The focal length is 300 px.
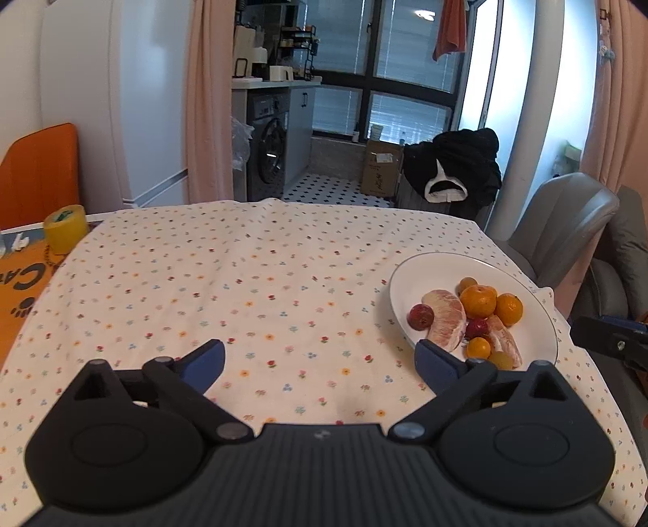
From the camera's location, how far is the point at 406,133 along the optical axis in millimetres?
2510

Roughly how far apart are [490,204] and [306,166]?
188.2cm

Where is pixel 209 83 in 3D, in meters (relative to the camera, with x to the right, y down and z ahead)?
(-0.429, -0.720, 0.937)

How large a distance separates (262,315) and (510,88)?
167.1cm

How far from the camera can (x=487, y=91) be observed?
4.684 ft

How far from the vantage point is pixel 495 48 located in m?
1.239

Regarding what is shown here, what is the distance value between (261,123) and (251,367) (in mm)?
1615

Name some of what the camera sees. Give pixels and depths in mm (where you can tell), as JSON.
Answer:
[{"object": "white plate", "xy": [421, 271], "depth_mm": 343}, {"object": "orange mat", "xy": [20, 283]}, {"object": "yellow tape roll", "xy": [65, 228], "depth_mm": 330}]

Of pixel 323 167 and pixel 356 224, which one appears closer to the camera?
pixel 356 224

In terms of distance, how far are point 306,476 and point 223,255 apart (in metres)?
0.354

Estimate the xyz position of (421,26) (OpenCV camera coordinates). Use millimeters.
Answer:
(872, -2131, 1861)

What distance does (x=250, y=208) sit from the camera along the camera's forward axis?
46.7cm

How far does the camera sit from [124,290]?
300 mm

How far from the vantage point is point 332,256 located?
1.306 ft

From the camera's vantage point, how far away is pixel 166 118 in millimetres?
859

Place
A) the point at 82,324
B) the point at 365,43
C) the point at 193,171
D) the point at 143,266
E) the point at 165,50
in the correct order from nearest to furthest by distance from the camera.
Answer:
the point at 82,324
the point at 143,266
the point at 165,50
the point at 193,171
the point at 365,43

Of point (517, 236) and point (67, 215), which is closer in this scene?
point (67, 215)

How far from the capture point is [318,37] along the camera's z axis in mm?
2154
